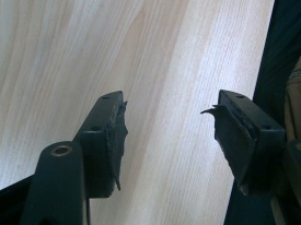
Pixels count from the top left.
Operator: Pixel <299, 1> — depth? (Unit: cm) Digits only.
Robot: 31.9
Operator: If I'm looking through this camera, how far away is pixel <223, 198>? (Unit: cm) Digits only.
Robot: 20.6
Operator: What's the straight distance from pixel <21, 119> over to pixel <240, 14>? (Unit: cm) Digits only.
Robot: 22.2
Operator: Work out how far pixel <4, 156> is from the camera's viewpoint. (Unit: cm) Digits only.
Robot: 19.9
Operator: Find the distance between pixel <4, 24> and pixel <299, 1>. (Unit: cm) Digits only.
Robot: 35.8
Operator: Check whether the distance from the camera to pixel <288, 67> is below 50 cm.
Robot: Yes
